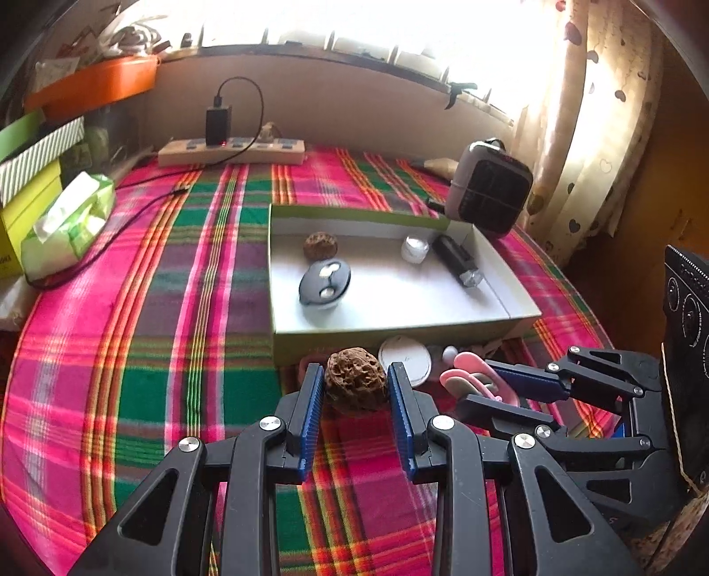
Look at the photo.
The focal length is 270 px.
What's the camera's distance to the dark oval remote at pixel (x=324, y=283)?
A) 395 millimeters
B) 199 millimeters
B)
What is the depth value of the surface at (x=134, y=347)?
A) 1040 millimeters
B) 278 millimeters
C) 144 millimeters
D) 538 millimeters
C)
Is the small white jar at pixel (x=415, y=249) at less than 100 millimeters from the camera?
A) Yes
B) No
B)
What's the distance from my viewpoint to the black flashlight at pixel (x=456, y=262)?
A) 132 millimeters
B) 273 millimeters
C) 564 millimeters
B)
Between the surface at (x=171, y=319) and the surface at (x=370, y=357), which is at greater depth?
A) the surface at (x=370, y=357)
B) the surface at (x=171, y=319)
B)
Of the surface at (x=441, y=343) and the surface at (x=535, y=375), is the latter farther from the camera?
A) Yes
B) No
B)
Tell me which of the surface at (x=482, y=449) and the brown walnut at pixel (x=355, y=386) is more distant from the lens.
A) the brown walnut at pixel (x=355, y=386)
B) the surface at (x=482, y=449)
A)
How far from the camera would you say the surface at (x=519, y=270) is?
A) 693 millimeters
B) 169 millimeters
C) 342 millimeters
D) 1404 millimeters
C)
